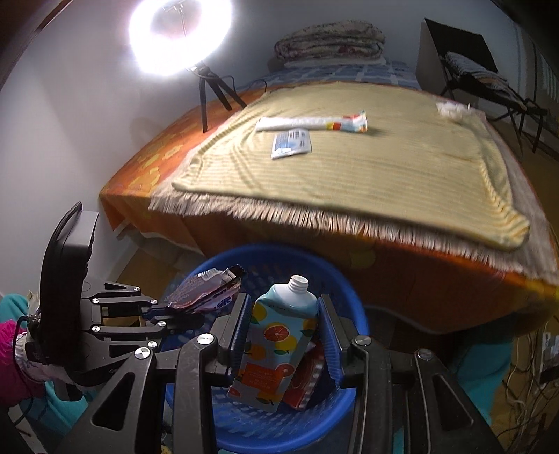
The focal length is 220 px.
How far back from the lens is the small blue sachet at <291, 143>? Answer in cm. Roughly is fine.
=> About 30 cm
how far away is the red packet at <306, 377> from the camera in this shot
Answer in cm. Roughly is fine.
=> About 32 cm
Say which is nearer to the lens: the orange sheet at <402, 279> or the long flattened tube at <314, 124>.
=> The orange sheet
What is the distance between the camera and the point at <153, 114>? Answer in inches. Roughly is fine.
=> About 27 in
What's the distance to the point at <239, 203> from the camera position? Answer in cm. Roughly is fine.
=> About 25 cm
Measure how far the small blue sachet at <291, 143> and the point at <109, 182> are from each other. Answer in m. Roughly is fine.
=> About 0.73 m
